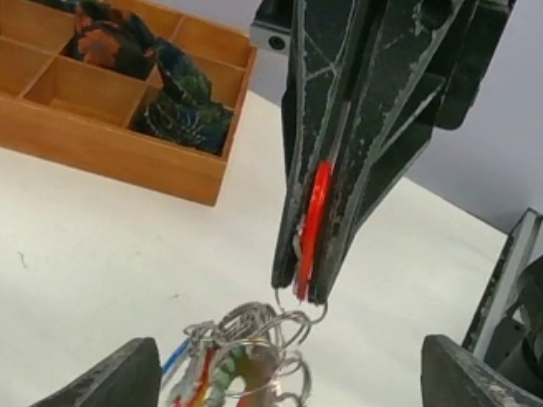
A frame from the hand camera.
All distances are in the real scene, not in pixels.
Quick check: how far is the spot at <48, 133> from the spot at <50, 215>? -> 3.0 in
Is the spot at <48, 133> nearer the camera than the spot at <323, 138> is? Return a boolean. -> false
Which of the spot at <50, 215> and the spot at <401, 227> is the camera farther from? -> the spot at <401, 227>
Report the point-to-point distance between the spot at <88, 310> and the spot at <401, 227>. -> 12.6 in
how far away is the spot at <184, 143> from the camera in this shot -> 22.0 in
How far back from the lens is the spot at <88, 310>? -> 17.7 in
